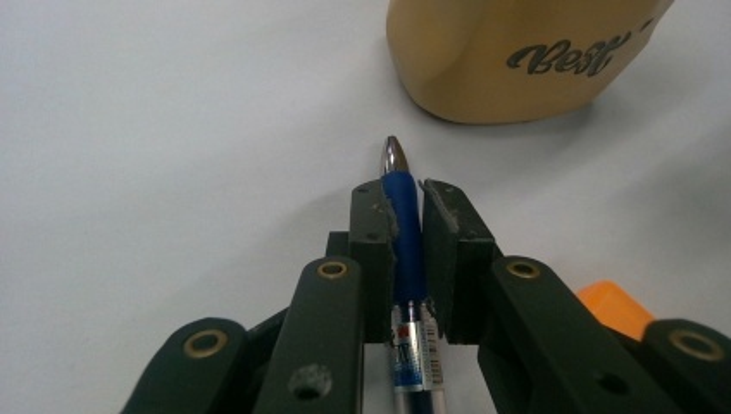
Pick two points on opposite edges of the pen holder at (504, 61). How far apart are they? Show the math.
Actual span ≈ 7.2 cm
Edge pixels: (395, 62), (628, 62)
Span in pixels = 628 − 395 = 233 px
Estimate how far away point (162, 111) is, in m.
0.133
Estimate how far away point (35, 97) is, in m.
0.135
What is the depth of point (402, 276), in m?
0.088
